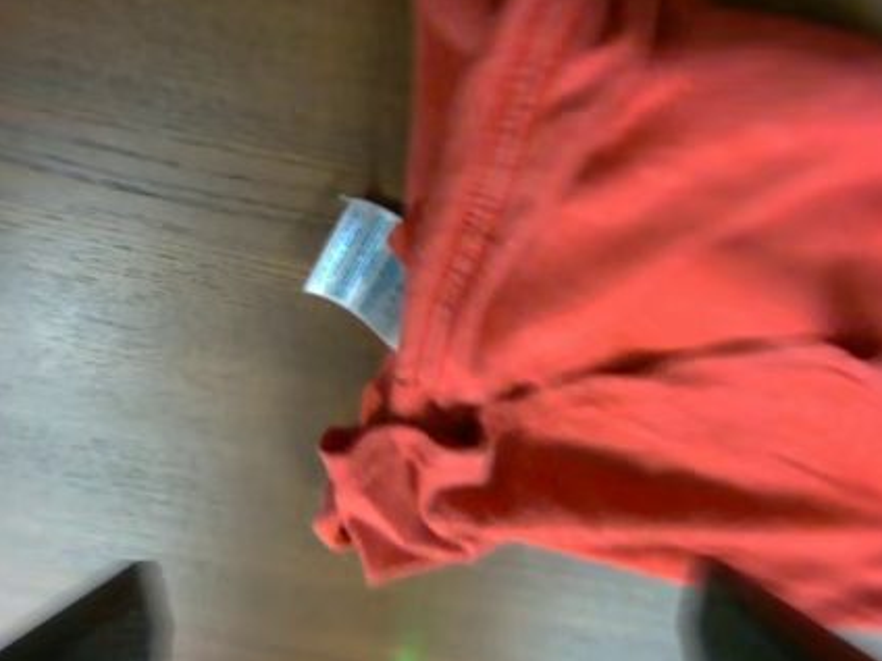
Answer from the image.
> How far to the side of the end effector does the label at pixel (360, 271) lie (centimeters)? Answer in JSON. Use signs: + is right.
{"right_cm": -2.1}
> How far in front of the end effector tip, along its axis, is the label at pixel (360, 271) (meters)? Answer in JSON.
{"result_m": 0.131}
